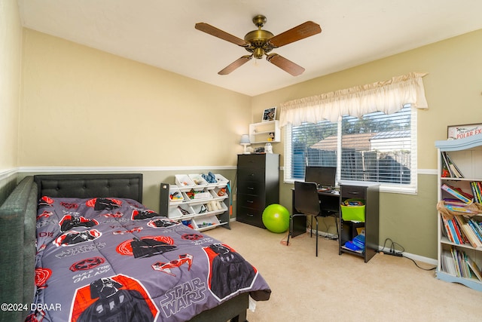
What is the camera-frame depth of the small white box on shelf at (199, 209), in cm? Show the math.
Opposite edges: (192, 209), (207, 207)
Real size across the view ≈ 25.6 cm
Size in the image = √((207 − 192)² + (209 − 207)²) = 15 px
Focal length ≈ 230 px
Depth = focal length × real size ÷ size in the image = 230 × 25.6 ÷ 15 = 392.5 cm
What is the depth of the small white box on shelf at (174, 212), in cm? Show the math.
Opposite edges: (168, 214), (182, 214)
Real size across the view ≈ 21.4 cm
Size in the image = 182 − 168 = 14 px
Depth = focal length × real size ÷ size in the image = 230 × 21.4 ÷ 14 = 351.6 cm
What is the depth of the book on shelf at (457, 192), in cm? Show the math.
Opposite edges: (442, 184), (473, 202)
Real size across the view ≈ 36.4 cm
Size in the image = √((473 − 442)² + (202 − 184)²) = 36 px
Depth = focal length × real size ÷ size in the image = 230 × 36.4 ÷ 36 = 232.6 cm
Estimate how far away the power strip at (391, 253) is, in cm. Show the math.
Opposite edges: (378, 251), (403, 255)
Real size across the view ≈ 32.2 cm
Size in the image = √((403 − 378)² + (255 − 251)²) = 25 px
Depth = focal length × real size ÷ size in the image = 230 × 32.2 ÷ 25 = 296.2 cm
